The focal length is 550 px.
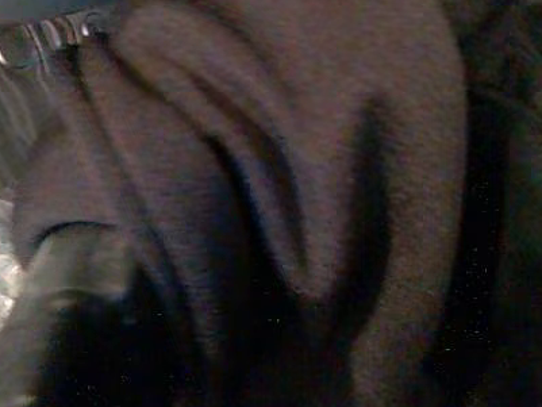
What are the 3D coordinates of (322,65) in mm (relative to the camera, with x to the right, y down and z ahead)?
(6, -15, 60)

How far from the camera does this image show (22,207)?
0.208 feet

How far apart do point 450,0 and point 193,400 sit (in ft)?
0.197

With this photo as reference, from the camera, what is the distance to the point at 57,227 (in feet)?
0.202

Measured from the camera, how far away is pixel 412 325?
0.067m

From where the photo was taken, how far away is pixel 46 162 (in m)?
0.061

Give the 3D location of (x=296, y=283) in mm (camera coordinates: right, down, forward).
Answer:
(3, 9, 65)

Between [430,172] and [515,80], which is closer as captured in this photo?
[430,172]

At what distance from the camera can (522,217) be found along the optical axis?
6.7 cm

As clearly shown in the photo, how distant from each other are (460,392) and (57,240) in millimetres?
53

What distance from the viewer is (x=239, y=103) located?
6.0 cm

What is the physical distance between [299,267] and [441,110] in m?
0.023

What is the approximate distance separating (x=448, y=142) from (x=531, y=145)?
0.018m

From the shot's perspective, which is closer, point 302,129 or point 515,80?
point 302,129

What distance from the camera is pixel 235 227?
0.206 feet

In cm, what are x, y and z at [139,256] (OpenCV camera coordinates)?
(-1.4, 0.5, 5.7)

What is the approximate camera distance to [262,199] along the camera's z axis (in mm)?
62

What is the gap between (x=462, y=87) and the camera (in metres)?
0.061

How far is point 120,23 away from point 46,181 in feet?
0.066
